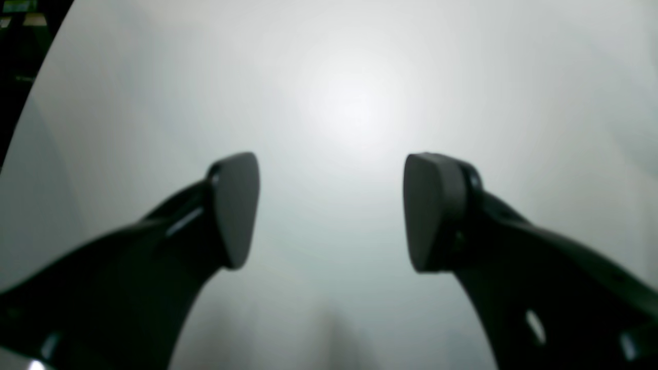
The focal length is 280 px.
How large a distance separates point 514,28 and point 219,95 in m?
0.289

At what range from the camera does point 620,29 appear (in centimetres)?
27.0

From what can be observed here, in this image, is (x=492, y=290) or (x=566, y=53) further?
(x=566, y=53)

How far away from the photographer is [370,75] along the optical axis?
260 millimetres

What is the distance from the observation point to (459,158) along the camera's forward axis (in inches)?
9.56

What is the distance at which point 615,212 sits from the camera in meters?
0.230

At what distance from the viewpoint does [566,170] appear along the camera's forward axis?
239 mm

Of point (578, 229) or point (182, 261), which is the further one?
point (578, 229)

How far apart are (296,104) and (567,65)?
0.260 metres

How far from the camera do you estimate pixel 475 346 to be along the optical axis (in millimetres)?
210

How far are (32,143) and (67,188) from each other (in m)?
0.059

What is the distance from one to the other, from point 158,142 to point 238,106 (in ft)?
0.253

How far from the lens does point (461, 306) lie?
0.216m

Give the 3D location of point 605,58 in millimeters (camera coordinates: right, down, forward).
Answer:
(260, -124, 263)

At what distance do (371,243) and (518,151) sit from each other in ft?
0.501

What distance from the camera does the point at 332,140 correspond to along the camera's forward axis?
0.248 meters

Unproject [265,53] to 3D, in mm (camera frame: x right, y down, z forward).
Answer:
(-66, -127, 264)

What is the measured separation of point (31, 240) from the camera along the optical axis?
229mm

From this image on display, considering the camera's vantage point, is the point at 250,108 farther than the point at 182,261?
Yes

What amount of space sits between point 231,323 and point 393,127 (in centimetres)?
21.0

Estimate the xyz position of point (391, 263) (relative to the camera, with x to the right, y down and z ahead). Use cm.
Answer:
(4.6, 6.1, 22.5)
